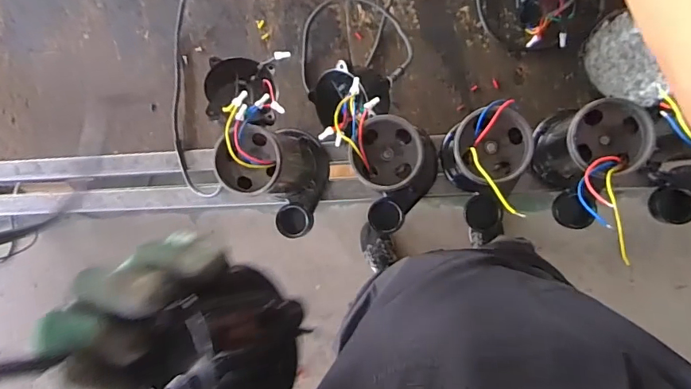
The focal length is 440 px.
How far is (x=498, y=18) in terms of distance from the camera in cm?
67.9

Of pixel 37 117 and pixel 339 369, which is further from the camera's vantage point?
pixel 37 117

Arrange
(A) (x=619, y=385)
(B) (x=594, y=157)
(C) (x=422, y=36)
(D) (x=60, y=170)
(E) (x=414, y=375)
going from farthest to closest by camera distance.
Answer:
(D) (x=60, y=170) > (C) (x=422, y=36) > (B) (x=594, y=157) > (E) (x=414, y=375) > (A) (x=619, y=385)

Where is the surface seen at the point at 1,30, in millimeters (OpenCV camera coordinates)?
(-618, -296, 849)

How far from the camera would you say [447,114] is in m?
0.698

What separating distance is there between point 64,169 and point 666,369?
91.5 centimetres

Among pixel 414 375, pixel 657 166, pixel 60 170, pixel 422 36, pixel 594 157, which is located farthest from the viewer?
pixel 60 170

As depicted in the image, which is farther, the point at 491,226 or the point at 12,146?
the point at 491,226

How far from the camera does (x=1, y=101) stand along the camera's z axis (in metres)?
0.854

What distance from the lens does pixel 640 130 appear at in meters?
0.489

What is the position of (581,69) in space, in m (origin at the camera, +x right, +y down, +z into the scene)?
(0.354, -0.187, 0.644)

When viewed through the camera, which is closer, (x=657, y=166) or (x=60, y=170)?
(x=657, y=166)

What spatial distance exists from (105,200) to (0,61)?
32.5 cm

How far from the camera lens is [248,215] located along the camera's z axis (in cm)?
155.3

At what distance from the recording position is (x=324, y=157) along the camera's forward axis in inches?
28.35

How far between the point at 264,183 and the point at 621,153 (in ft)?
1.424

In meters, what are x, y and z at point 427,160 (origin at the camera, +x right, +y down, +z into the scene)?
(0.128, -0.053, 0.678)

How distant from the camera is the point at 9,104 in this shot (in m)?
0.850

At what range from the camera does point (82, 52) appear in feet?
2.684

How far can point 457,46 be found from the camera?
0.697m

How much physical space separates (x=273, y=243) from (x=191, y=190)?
811 mm

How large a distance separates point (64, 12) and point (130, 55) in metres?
0.141

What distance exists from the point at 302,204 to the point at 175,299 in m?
0.478
